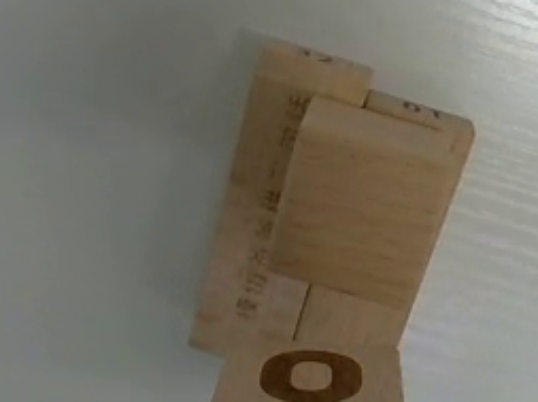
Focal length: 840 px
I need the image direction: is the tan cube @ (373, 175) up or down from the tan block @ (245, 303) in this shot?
Up
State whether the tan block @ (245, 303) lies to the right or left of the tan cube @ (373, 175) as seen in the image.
Left
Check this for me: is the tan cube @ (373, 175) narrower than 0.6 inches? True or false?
False
